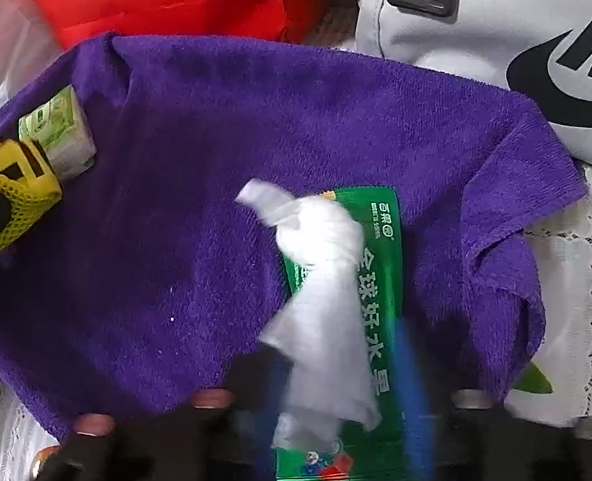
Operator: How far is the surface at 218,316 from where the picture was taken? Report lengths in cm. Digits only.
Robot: 16.0
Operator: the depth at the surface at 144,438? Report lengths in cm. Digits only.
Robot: 7.0
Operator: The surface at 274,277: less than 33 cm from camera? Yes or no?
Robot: yes
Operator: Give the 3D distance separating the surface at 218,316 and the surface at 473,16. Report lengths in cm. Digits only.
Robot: 16.4
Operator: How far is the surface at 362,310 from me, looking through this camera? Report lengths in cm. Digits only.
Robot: 13.4
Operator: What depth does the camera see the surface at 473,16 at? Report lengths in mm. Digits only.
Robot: 131
